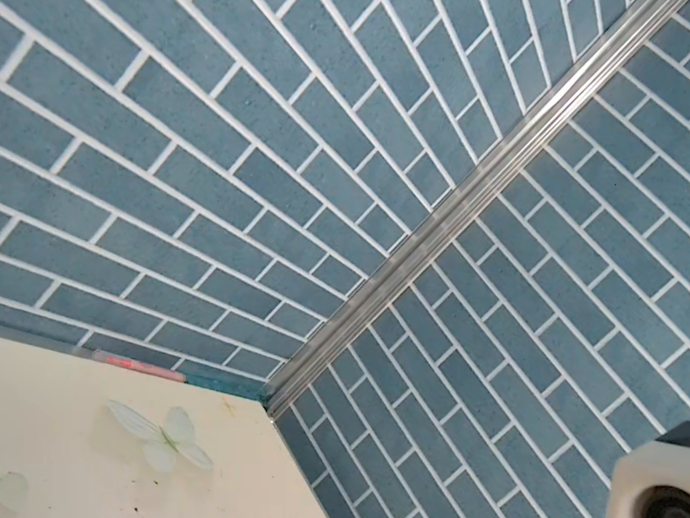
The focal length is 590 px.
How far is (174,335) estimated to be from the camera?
0.698 m

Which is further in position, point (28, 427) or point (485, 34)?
point (485, 34)

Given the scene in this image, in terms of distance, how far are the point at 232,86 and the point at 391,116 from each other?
0.183m

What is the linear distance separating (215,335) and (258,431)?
123 millimetres

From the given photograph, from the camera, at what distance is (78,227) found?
0.555m

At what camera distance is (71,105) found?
49.3cm

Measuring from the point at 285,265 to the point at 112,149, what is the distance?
0.788 feet

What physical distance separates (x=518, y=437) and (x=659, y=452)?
1.874 feet

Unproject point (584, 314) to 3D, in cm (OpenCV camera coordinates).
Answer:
(29.0, 6.3, 68.4)

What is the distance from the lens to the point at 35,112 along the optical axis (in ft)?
1.590

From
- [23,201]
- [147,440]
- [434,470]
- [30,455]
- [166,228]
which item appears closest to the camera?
[30,455]

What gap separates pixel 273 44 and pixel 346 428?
0.461m

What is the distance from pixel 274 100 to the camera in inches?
22.77

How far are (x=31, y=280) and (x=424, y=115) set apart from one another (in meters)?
0.419

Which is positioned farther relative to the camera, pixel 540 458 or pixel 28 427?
pixel 540 458

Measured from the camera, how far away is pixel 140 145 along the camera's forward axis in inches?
21.26

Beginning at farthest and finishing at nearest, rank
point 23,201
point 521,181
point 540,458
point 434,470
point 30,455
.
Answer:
point 521,181
point 434,470
point 540,458
point 23,201
point 30,455

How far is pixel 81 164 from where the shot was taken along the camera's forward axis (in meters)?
0.525

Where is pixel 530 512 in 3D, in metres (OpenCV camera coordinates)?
(0.221, 0.279, 0.637)

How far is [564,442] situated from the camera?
645mm

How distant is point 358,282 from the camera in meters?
0.812

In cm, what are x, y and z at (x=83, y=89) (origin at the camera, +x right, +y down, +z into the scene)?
(-18.7, -10.8, 49.1)

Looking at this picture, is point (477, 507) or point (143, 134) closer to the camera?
point (143, 134)
